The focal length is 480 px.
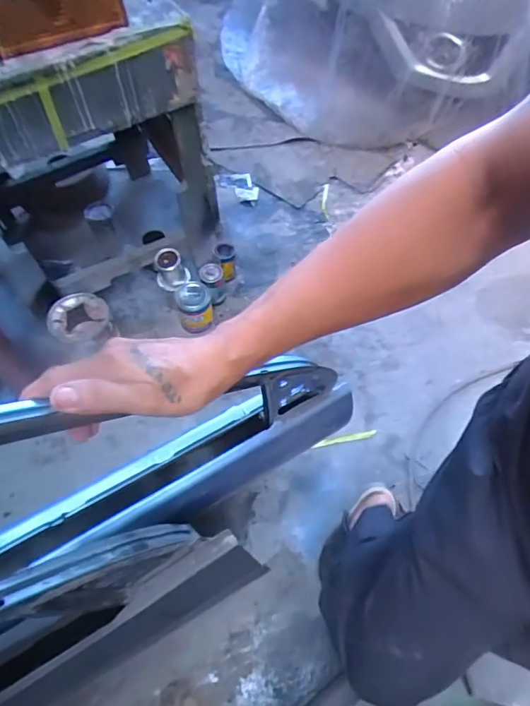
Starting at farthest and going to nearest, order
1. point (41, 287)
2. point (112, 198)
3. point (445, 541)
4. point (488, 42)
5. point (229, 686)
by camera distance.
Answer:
point (112, 198) → point (488, 42) → point (41, 287) → point (229, 686) → point (445, 541)

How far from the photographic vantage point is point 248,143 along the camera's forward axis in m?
1.91

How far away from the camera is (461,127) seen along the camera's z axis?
1699 mm

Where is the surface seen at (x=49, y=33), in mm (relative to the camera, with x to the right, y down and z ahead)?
(-392, -583, 876)

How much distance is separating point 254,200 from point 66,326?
859 mm

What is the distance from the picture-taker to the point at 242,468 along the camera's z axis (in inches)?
27.12

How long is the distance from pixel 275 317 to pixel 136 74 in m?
0.84

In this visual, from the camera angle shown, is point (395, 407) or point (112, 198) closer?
point (395, 407)

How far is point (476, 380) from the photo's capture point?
4.657 ft

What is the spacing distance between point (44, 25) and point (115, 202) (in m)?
0.97

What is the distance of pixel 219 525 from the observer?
1.19 m

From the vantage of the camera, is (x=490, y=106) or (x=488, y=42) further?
(x=490, y=106)

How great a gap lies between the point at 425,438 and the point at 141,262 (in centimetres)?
96.6

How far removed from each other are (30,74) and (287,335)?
0.83 m

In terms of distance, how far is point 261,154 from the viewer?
1.90m

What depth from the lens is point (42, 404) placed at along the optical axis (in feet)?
1.15

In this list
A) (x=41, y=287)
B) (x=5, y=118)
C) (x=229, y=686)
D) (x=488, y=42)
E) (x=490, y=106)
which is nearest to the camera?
(x=5, y=118)

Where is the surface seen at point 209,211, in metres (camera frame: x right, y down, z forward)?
(-0.160, -0.409, 1.385)

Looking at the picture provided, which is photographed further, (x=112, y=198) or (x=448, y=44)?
(x=112, y=198)

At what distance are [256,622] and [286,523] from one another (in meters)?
0.23

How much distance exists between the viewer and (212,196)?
4.451 feet

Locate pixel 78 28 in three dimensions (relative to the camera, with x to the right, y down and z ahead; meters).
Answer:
(-0.348, -0.605, 0.895)

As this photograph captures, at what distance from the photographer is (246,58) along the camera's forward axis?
7.066ft
